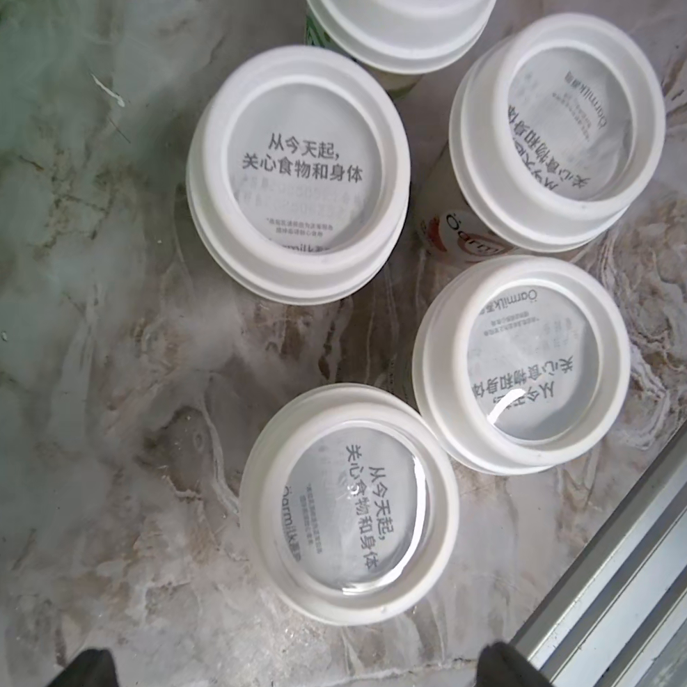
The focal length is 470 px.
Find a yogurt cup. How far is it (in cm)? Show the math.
Pixel: (297, 156)
Endpoints: (193, 140), (406, 211)
Size in the image = sqrt((406 - 193)**2 + (211 - 140)**2) = 225 px
Real size ~ 6.8 cm
Depth = focal length * real size / size in the image = 470 * 6.8 / 225 = 14.2 cm
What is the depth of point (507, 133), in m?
0.150
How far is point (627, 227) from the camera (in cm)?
24.8
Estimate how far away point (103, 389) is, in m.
0.206
